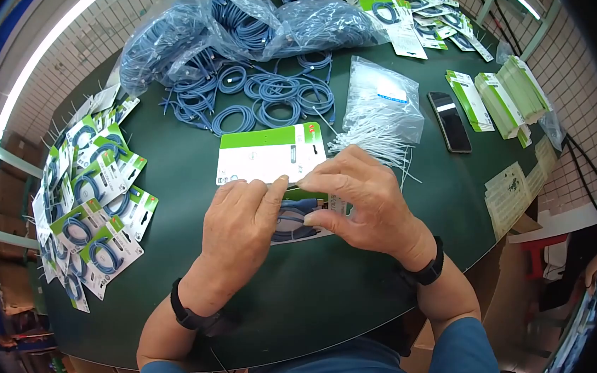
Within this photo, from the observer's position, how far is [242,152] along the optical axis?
1.204 feet

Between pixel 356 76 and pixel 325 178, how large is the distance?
0.339 meters

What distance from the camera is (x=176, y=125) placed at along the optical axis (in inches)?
17.81

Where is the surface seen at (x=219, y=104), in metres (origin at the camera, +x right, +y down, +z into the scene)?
(-0.174, -0.186, 0.439)

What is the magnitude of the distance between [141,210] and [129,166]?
0.113 metres

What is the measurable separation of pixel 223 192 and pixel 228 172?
122 mm

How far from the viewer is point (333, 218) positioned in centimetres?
22.4

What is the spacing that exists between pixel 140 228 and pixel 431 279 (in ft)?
1.684

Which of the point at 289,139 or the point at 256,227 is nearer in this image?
the point at 256,227

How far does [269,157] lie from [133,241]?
329mm

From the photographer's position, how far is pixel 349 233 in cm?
22.1

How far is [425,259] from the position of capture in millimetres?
224

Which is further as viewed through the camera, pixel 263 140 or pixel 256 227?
pixel 263 140

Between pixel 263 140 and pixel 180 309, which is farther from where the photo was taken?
pixel 263 140

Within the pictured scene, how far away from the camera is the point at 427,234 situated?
24.1 centimetres

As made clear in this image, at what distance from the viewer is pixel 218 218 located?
217mm

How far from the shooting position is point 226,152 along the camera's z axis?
0.369 m

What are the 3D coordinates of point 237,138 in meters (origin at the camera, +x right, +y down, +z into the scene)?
(-0.109, -0.087, 0.374)

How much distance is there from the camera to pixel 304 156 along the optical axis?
359mm

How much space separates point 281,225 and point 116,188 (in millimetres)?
361

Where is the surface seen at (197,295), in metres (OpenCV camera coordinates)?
(-0.117, 0.128, 0.212)
